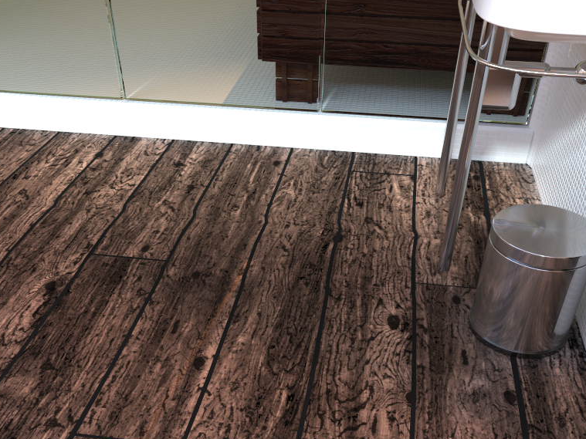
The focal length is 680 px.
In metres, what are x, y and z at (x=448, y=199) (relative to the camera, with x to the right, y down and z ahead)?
(0.47, -0.06, 2.08)

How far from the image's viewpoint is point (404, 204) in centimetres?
205

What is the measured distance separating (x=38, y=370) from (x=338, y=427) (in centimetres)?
64

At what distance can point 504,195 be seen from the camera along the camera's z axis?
2.10m

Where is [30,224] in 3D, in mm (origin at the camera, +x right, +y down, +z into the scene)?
(-742, 16, 1939)

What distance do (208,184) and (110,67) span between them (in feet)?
1.88

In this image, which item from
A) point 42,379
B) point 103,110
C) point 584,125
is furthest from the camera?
point 103,110

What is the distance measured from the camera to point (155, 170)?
87.9 inches

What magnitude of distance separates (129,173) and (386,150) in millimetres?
860

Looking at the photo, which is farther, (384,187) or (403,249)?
(384,187)

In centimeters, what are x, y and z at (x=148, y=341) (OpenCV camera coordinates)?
(-32, 27, 153)

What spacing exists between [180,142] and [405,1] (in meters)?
0.90

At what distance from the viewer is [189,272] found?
1747 millimetres

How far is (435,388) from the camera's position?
4.63ft

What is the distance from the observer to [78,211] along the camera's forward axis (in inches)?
79.0

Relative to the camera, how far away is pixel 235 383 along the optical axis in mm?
1423

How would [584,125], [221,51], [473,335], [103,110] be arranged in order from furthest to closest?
[103,110]
[221,51]
[584,125]
[473,335]

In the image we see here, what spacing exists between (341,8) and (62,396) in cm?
139

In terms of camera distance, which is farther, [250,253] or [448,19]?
[448,19]

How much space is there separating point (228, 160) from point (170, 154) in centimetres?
21

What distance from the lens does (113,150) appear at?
2.36 m

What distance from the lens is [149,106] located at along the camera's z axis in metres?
2.38

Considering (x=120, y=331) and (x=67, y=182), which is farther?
(x=67, y=182)
